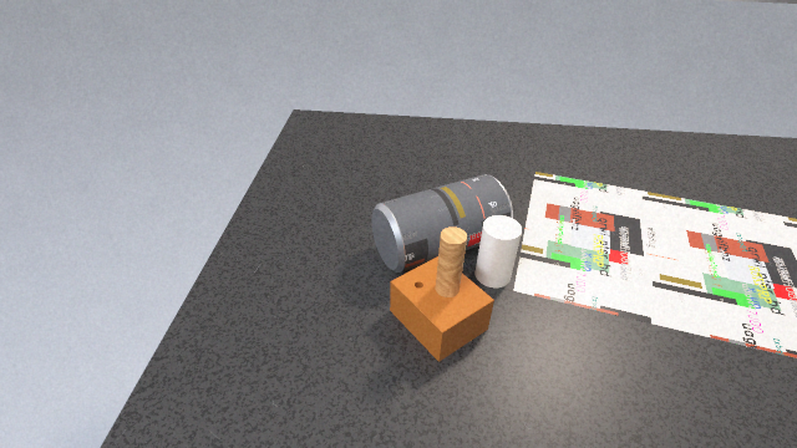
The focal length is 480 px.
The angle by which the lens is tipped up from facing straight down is 51 degrees.
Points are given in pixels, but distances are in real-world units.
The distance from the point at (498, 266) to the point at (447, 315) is 8.2 centimeters.
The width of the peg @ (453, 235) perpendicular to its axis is 2.0 centimeters.
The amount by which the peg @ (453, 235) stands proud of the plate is 5.6 centimeters.
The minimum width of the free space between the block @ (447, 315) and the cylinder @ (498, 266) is 3.3 centimeters.
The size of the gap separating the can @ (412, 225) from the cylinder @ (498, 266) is 0.5 centimeters.
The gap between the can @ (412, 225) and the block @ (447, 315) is 0.9 centimeters.
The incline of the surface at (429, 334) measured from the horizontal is 90 degrees.
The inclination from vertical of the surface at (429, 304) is 90 degrees.
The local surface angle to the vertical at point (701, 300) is 90 degrees.
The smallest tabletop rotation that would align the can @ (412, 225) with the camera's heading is 63 degrees.
